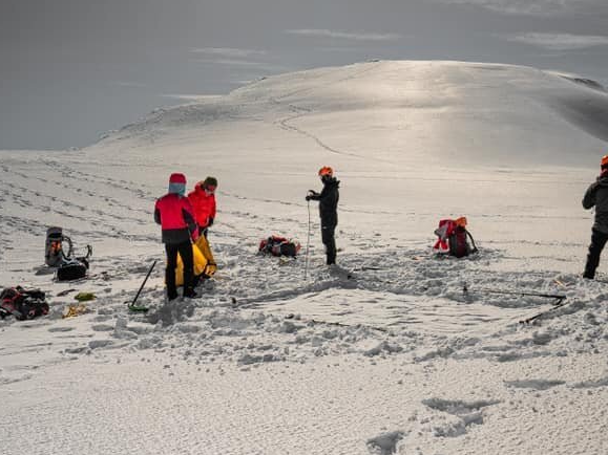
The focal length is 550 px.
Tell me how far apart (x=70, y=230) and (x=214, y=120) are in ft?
182

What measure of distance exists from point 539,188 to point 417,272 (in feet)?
57.4

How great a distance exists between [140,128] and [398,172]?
163 feet

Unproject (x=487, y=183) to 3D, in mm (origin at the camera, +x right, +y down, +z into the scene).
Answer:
(9101, -2147, 26372)

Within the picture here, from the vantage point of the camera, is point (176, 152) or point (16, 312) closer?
point (16, 312)

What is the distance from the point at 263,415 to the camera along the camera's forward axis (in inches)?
185

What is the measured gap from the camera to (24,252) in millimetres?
12906

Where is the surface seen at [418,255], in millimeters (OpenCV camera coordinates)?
(2355, 568, 11156)

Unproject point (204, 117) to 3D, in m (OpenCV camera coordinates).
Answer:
(-12.22, -13.84, 71.15)

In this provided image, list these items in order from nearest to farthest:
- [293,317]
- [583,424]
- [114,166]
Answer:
[583,424], [293,317], [114,166]

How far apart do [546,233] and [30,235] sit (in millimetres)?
12904

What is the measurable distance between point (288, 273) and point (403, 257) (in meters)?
2.47

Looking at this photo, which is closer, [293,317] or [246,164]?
[293,317]

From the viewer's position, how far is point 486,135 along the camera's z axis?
48971 mm

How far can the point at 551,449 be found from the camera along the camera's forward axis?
147 inches

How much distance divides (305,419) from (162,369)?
1.97 meters

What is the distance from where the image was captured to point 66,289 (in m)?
9.51

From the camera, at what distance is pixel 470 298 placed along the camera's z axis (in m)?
7.84

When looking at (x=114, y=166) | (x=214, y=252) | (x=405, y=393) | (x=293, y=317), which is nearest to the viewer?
(x=405, y=393)

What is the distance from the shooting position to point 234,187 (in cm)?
2594

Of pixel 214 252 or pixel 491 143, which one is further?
pixel 491 143

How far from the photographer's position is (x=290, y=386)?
5.27 metres

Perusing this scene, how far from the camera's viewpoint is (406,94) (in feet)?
227
